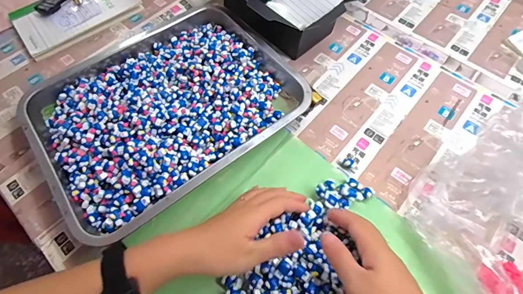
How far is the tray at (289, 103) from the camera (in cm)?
47.4
